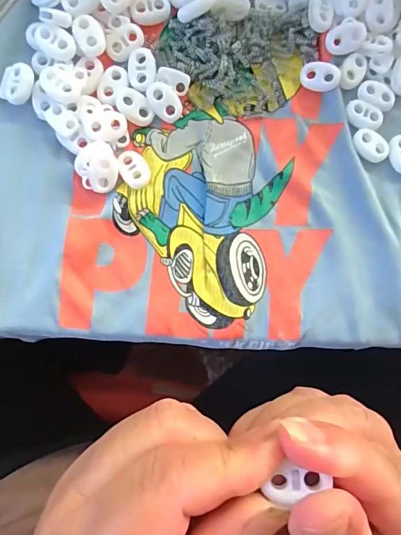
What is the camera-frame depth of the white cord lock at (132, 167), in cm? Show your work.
Edge pixels: (134, 151), (134, 188)
Physical size parallel to the image plane ≈ 2.0 cm
Size in pixels = 188 - 151 = 37 px
Focal length ≈ 410 px
Distance from the camera = focal length × physical size / size in pixels = 410 × 2.0 / 37 = 22.2 cm
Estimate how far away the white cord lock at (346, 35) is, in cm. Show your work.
Edge pixels: (326, 37), (366, 37)
Physical size parallel to the image plane ≈ 2.3 cm
Size in pixels = 366 - 326 = 40 px
Distance from the camera = focal length × physical size / size in pixels = 410 × 2.3 / 40 = 23.6 cm
